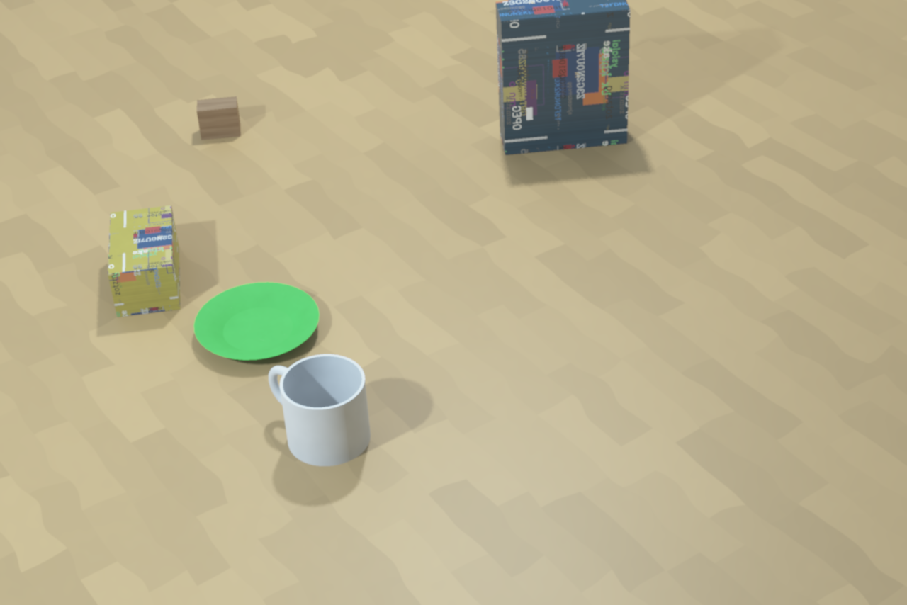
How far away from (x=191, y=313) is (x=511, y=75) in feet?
1.748

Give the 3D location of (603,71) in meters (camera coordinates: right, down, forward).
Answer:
(0.199, -0.307, 2.165)

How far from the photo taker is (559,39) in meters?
2.128

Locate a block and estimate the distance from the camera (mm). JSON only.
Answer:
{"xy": [218, 117], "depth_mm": 2278}

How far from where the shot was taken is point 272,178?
221.0cm

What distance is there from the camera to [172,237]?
200.3cm

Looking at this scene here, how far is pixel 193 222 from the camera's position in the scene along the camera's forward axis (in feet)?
7.002

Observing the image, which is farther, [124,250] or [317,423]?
[124,250]

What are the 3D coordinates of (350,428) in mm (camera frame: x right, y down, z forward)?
(-110, 134, 1735)

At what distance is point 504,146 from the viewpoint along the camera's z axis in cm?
223.1

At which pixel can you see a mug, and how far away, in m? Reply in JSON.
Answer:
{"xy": [327, 425], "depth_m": 1.720}

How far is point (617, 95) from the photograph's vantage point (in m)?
2.190

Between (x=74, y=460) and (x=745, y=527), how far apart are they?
0.723 metres

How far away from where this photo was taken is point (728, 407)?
180.0 cm

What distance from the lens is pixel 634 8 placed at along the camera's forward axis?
2550mm

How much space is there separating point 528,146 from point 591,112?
0.097m

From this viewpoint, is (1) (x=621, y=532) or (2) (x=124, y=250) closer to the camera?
(1) (x=621, y=532)

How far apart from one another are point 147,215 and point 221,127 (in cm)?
29.4
